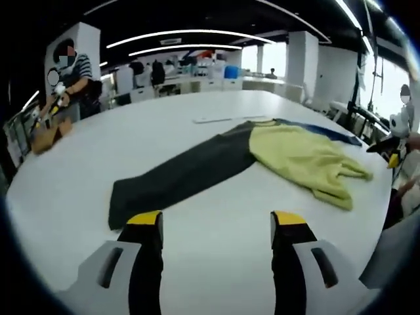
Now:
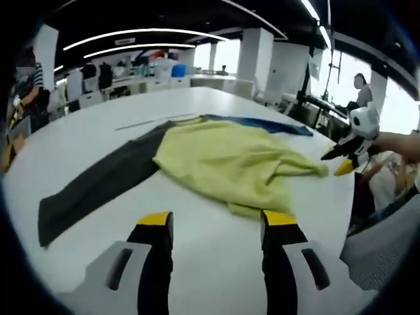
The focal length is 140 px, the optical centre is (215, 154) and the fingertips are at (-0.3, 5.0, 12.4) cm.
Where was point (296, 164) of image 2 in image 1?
[352, 168]
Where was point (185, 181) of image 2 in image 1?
[282, 173]
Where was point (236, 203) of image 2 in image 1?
[319, 192]
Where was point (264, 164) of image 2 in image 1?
[331, 165]
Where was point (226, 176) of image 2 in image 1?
[309, 171]
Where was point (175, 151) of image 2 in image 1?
[267, 148]
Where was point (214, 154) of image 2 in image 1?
[297, 153]
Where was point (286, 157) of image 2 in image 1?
[345, 162]
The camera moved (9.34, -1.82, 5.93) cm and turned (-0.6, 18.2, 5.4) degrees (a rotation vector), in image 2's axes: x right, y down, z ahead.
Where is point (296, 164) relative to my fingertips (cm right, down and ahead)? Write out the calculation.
In image 1: (352, 168)
Lens distortion: too large to triangulate
Depth by eye ≈ 26.7 cm
Right of the camera ≈ 17.5 cm
Down from the camera ≈ 2.2 cm
From the fingertips = (right, down, depth) - fingertips = (17.5, 2.2, 26.7) - (-0.3, 5.0, 12.4) = (17.8, -2.8, 14.3) cm
Between the fingers? no
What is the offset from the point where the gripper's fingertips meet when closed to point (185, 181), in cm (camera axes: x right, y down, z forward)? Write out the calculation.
In image 1: (282, 173)
Lens distortion: too large to triangulate
Depth by eye ≈ 21.0 cm
Right of the camera ≈ -4.7 cm
Down from the camera ≈ 4.2 cm
From the fingertips = (right, down, depth) - fingertips = (-4.7, 4.2, 21.0) - (-0.3, 5.0, 12.4) = (-4.4, -0.8, 8.6) cm
Between the fingers? no
